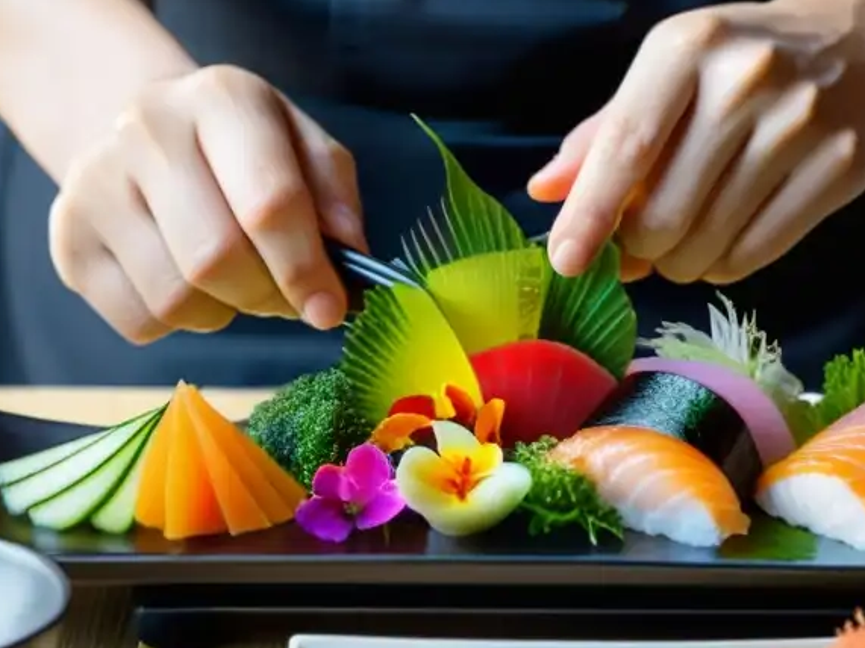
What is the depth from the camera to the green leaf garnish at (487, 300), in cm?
128.9
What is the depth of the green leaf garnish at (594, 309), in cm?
130.3
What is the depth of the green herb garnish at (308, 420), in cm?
121.8
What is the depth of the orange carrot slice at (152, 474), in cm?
112.6
